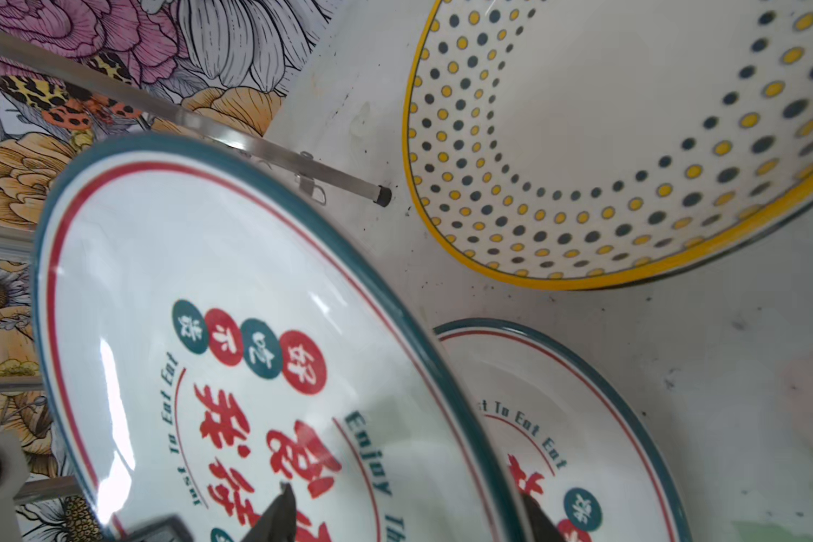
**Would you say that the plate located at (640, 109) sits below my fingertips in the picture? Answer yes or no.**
No

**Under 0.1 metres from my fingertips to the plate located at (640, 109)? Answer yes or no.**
No

